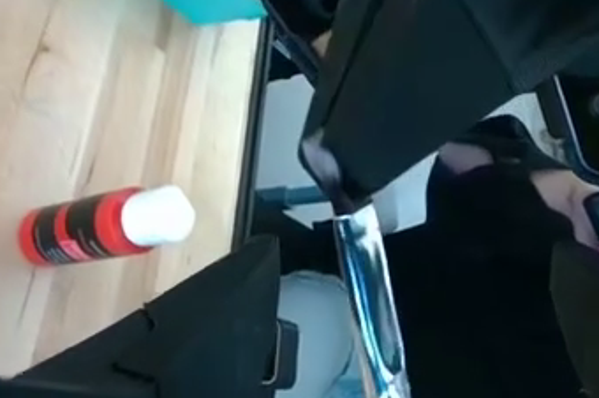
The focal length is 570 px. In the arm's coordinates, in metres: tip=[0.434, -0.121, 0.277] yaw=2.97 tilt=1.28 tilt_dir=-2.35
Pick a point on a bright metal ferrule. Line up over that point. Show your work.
Bright metal ferrule: pixel (370, 316)
Going straight down, the gripper lands: left of the picture
Offset right in the picture ~ -0.008 m, ignoring height (the point only appears right of the landing spot because of the viewpoint)
Offset up in the picture ~ -0.013 m
Picture right, in the arm's axes = (cos(yaw), sin(yaw)) = (cos(2.97), sin(2.97)) = (-0.985, 0.171)
Picture up, in the arm's axes = (-sin(yaw), cos(yaw)) = (-0.171, -0.985)
Move = offset right * picture right + offset up * picture up = -0.008 * (-0.985, 0.171) + (-0.013) * (-0.171, -0.985) = (0.010, 0.011) m
Target = tip + move = (0.434, -0.121) + (0.010, 0.011) = (0.444, -0.110) m
Distance to move = sqrt(0.010**2 + 0.011**2) = 0.015 m
Lined up before moving (within 0.02 m)? 0.015 < 0.02, so yes
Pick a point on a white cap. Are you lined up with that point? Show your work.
White cap: pixel (161, 217)
Going straight down, the gripper lands: left of the picture
Offset right in the picture ~ 0.070 m
Offset up in the picture ~ 0.077 m
Picture right, in the arm's axes = (cos(yaw), sin(yaw)) = (cos(2.97), sin(2.97)) = (-0.985, 0.171)
Picture up, in the arm's axes = (-sin(yaw), cos(yaw)) = (-0.171, -0.985)
Move = offset right * picture right + offset up * picture up = 0.070 * (-0.985, 0.171) + 0.077 * (-0.171, -0.985) = (-0.082, -0.064) m
Target = tip + move = (0.434, -0.121) + (-0.082, -0.064) = (0.352, -0.185) m
Distance to move = sqrt((-0.082)**2 + (-0.064)**2) = 0.104 m
Lined up (within 0.02 m)? 0.104 >= 0.02, so no
